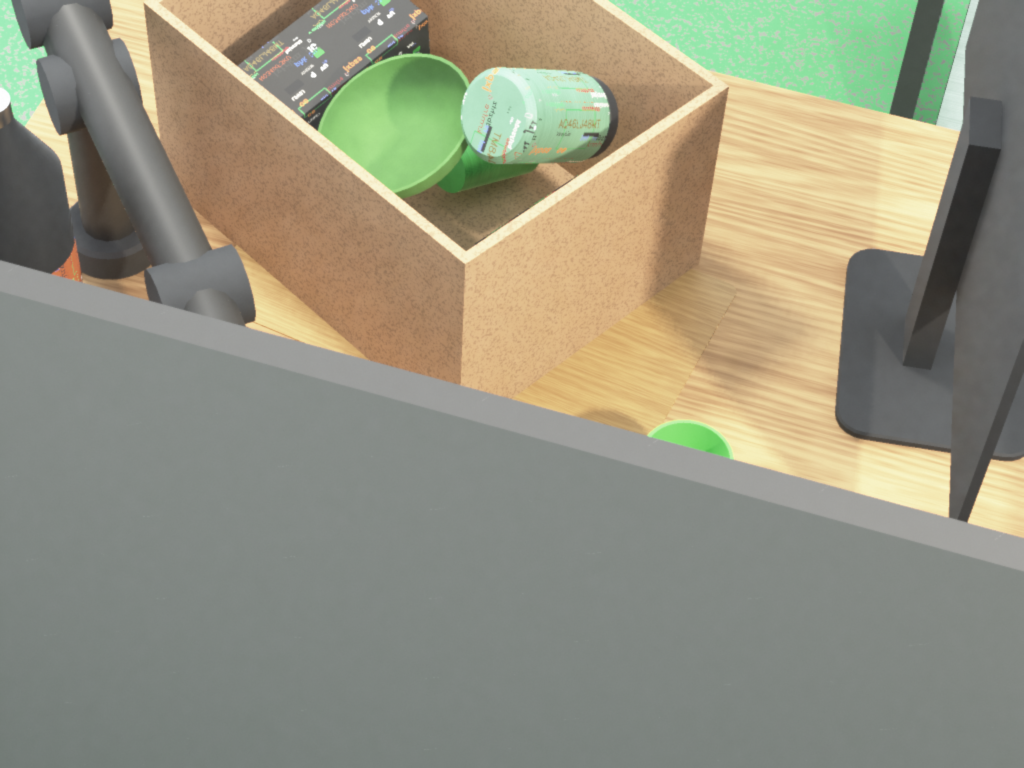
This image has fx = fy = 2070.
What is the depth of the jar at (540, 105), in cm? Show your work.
Real span ≈ 7.5 cm
Edges: (540, 69), (540, 162)
Span in pixels = 162 − 69 = 93 px
Distance from the camera = focal length × real span / span in pixels = 2070 × 7.5 / 93 = 166.9 cm
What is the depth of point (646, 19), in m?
3.396
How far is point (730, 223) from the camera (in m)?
1.924
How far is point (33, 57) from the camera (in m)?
3.275
